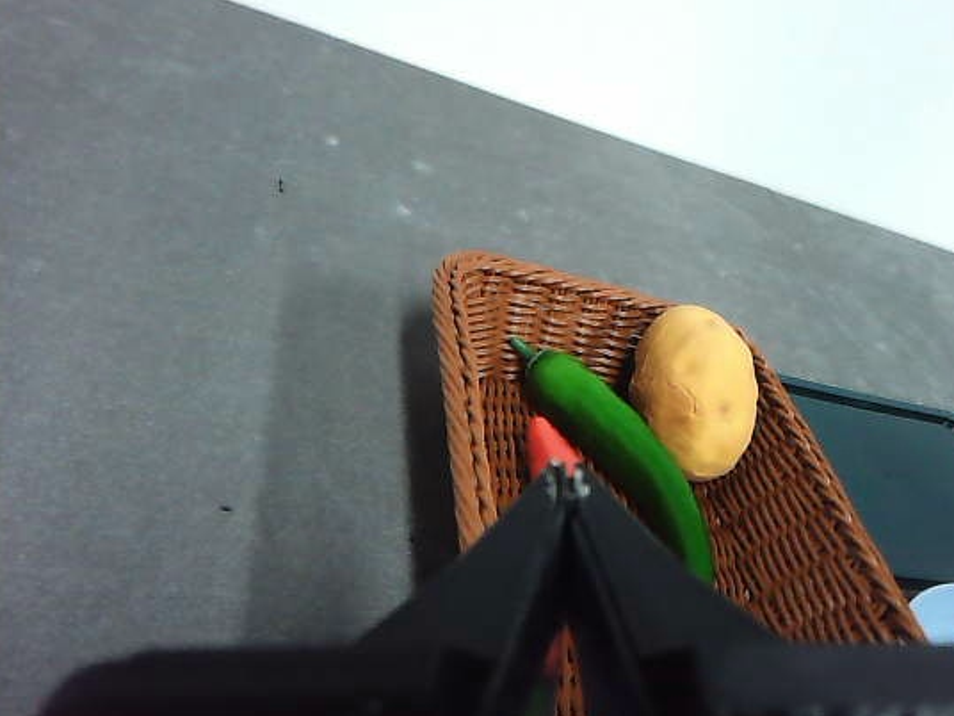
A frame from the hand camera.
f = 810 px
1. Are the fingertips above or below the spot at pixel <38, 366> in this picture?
Below.
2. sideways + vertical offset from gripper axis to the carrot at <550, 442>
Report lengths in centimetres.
left by 0.7; down by 10.3
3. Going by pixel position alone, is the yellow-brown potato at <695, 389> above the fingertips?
Yes.
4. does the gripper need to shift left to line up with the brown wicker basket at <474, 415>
Yes.
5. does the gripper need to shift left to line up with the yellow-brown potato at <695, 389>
No.
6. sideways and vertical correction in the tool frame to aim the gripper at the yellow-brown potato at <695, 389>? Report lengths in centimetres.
right by 6.1; down by 9.2
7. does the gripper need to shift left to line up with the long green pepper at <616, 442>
No.
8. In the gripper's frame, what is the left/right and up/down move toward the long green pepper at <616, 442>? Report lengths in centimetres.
right by 2.3; down by 11.3
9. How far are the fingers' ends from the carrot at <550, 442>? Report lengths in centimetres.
22.9
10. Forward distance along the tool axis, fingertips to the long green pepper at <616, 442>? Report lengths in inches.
8.8
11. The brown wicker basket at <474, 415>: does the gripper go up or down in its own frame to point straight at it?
down
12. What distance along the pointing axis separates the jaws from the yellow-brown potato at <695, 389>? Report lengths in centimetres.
23.7
